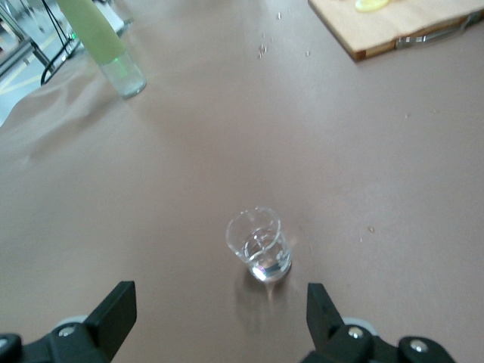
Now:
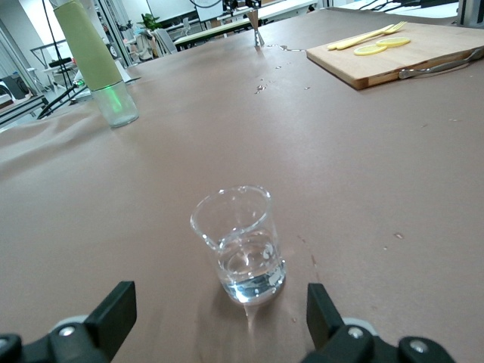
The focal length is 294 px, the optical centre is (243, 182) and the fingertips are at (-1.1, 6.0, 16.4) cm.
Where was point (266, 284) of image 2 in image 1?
[279, 271]
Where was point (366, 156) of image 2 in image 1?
[356, 148]
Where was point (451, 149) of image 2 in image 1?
[425, 146]
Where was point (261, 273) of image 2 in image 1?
[275, 263]
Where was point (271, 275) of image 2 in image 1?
[282, 266]
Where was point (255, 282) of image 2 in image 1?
[271, 269]
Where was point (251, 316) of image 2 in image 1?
[270, 290]
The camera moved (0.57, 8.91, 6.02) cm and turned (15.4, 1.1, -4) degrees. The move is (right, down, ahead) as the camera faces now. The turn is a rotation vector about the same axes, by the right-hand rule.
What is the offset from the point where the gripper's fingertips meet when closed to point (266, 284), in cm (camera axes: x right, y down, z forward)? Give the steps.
Match in image 1: (279, 271)
Lens distortion: small
Without the rotation = (279, 271) rotated by (-15.4, -1.1, 4) degrees = (268, 370)
Disparity in y = 370 − 284 = 86 px
Pixels from centre = 370 − 182 = 188 px
Depth = (focal length × move down − pixels from centre × move ahead) ÷ disparity = (294 × 8.91 − 188 × 6.02) ÷ 86 = (2619.54 − 1131.76) ÷ 86 = 1487.78 ÷ 86 = 17.3 cm
Right of the camera = (x − centre x) × depth ÷ focal length = (266 − 243) × 17.3 ÷ 294 = 1.4 cm
Down from the camera = (y − centre y) × depth ÷ focal length = (284 − 182) × 17.3 ÷ 294 = 6.0 cm
Offset = (right, down, depth) − fingertips = (1.4, 6.0, 17.3) − (-1.1, 6.0, 16.4) = (2.5, 0.0, 0.9) cm
Between the fingers? maybe
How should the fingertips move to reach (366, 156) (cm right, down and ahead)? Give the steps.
Match in image 1: (356, 148)
Lens distortion: small
Without the rotation = (356, 148) rotated by (-15.4, -1.1, 4) degrees = (350, 235)
Disparity in y = 235 − 156 = 79 px
Pixels from centre = 235 − 182 = 53 px
Depth = (focal length × move down − pixels from centre × move ahead) ÷ disparity = (294 × 8.91 − 53 × 6.02) ÷ 79 = (2619.54 − 319.06) ÷ 79 = 2300.48 ÷ 79 = 29.1 cm
Right of the camera = (x − centre x) × depth ÷ focal length = (366 − 243) × 29.1 ÷ 294 = 12.2 cm
Down from the camera = (y − centre y) × depth ÷ focal length = (156 − 182) × 29.1 ÷ 294 = -2.6 cm
Offset = (right, down, depth) − fingertips = (12.2, -2.6, 29.1) − (-1.1, 6.0, 16.4) = (13.3, -8.6, 12.7) cm
Between the fingers? no
